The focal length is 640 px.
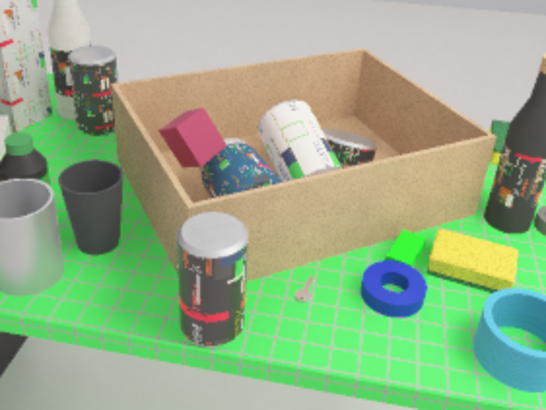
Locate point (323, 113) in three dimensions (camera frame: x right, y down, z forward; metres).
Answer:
(0.081, -0.148, 1.027)

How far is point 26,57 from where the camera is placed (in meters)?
0.92

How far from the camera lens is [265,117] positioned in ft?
2.62

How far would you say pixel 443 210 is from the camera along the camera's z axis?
2.686 feet

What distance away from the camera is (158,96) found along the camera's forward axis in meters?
0.88

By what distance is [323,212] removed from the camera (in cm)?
72.0

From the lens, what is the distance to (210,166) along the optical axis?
79.4 centimetres

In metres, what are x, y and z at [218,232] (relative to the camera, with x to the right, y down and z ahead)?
(-0.050, 0.025, 0.599)

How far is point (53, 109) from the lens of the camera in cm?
102.5

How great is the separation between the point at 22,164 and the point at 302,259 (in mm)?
338

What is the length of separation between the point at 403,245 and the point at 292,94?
0.33 meters

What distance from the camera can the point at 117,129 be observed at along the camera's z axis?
2.850ft

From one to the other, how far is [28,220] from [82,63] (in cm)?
33.3

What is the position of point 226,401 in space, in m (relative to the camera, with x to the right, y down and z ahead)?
(-0.103, 0.434, 1.462)

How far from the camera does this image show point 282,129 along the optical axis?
0.78m

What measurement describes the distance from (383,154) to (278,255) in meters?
0.32
